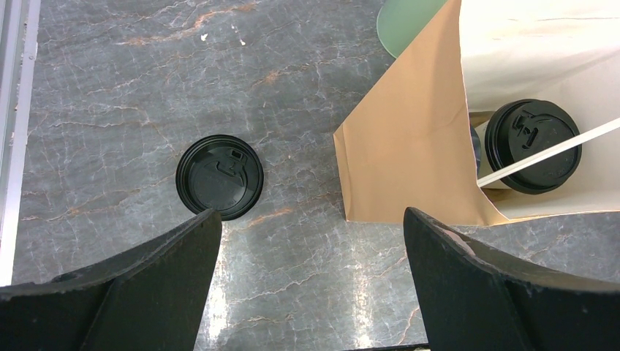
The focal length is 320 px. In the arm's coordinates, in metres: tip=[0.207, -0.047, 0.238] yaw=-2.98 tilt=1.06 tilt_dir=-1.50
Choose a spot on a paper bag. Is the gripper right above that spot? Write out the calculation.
Paper bag: pixel (401, 137)
Going straight down, the gripper lands at: (283, 224)
Error right in the image ≈ 0.069 m
Error up in the image ≈ 0.055 m
Image right, in the arm's axes = (cos(yaw), sin(yaw)) = (cos(-2.98), sin(-2.98)) = (-0.987, -0.161)
Image up, in the arm's axes = (-sin(yaw), cos(yaw)) = (0.161, -0.987)
Move = error right * image right + error up * image up = 0.069 * (-0.987, -0.161) + 0.055 * (0.161, -0.987) = (-0.059, -0.065) m
Goal = tip + move = (0.207, -0.047) + (-0.059, -0.065) = (0.148, -0.112) m
Length of the move = sqrt((-0.059)^2 + (-0.065)^2) = 0.088 m
Lined up (within 0.02 m)? 0.088 >= 0.02, so no
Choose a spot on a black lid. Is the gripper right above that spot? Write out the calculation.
Black lid: pixel (220, 175)
Going straight down, the gripper lands at: (283, 224)
Error right in the image ≈ -0.071 m
Error up in the image ≈ 0.052 m
Image right, in the arm's axes = (cos(yaw), sin(yaw)) = (cos(-2.98), sin(-2.98)) = (-0.987, -0.161)
Image up, in the arm's axes = (-sin(yaw), cos(yaw)) = (0.161, -0.987)
Move = error right * image right + error up * image up = -0.071 * (-0.987, -0.161) + 0.052 * (0.161, -0.987) = (0.078, -0.040) m
Goal = tip + move = (0.207, -0.047) + (0.078, -0.040) = (0.285, -0.087) m
Length of the move = sqrt(0.078^2 + (-0.040)^2) = 0.088 m
Lined up (within 0.02 m)? 0.088 >= 0.02, so no
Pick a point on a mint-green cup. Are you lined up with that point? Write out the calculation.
Mint-green cup: pixel (406, 14)
Going straight down, the gripper lands at: (283, 224)
Error right in the image ≈ 0.137 m
Error up in the image ≈ 0.239 m
Image right, in the arm's axes = (cos(yaw), sin(yaw)) = (cos(-2.98), sin(-2.98)) = (-0.987, -0.161)
Image up, in the arm's axes = (-sin(yaw), cos(yaw)) = (0.161, -0.987)
Move = error right * image right + error up * image up = 0.137 * (-0.987, -0.161) + 0.239 * (0.161, -0.987) = (-0.097, -0.258) m
Goal = tip + move = (0.207, -0.047) + (-0.097, -0.258) = (0.110, -0.305) m
Length of the move = sqrt((-0.097)^2 + (-0.258)^2) = 0.276 m
Lined up (within 0.02 m)? 0.276 >= 0.02, so no
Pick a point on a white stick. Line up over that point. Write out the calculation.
White stick: pixel (603, 131)
Going straight down, the gripper lands at: (283, 224)
Error right in the image ≈ 0.212 m
Error up in the image ≈ 0.060 m
Image right, in the arm's axes = (cos(yaw), sin(yaw)) = (cos(-2.98), sin(-2.98)) = (-0.987, -0.161)
Image up, in the arm's axes = (-sin(yaw), cos(yaw)) = (0.161, -0.987)
Move = error right * image right + error up * image up = 0.212 * (-0.987, -0.161) + 0.060 * (0.161, -0.987) = (-0.200, -0.093) m
Goal = tip + move = (0.207, -0.047) + (-0.200, -0.093) = (0.007, -0.140) m
Length of the move = sqrt((-0.200)^2 + (-0.093)^2) = 0.221 m
Already lined up (within 0.02 m)? 0.221 >= 0.02, so no
